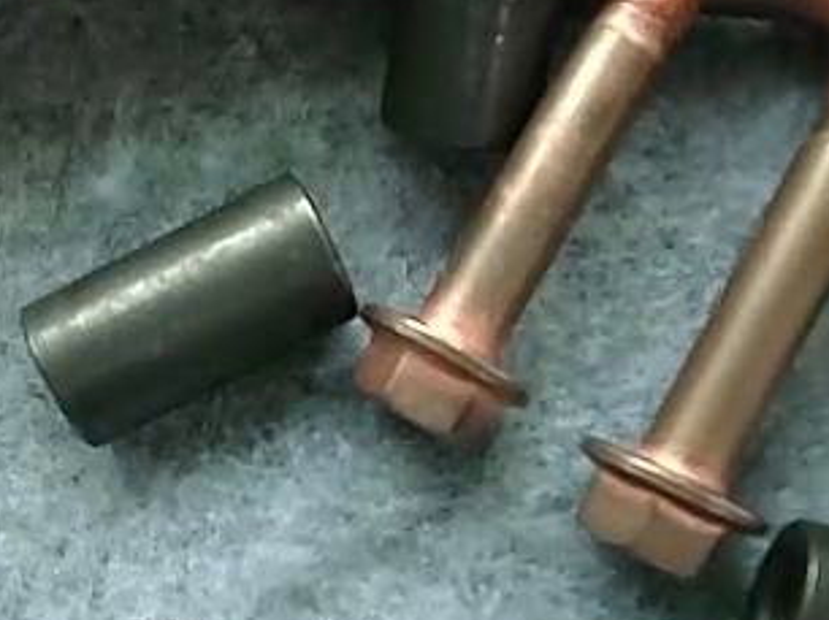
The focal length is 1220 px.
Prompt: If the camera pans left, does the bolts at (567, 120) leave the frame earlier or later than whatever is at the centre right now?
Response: Earlier.

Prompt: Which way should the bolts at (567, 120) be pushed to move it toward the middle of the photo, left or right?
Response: Left.

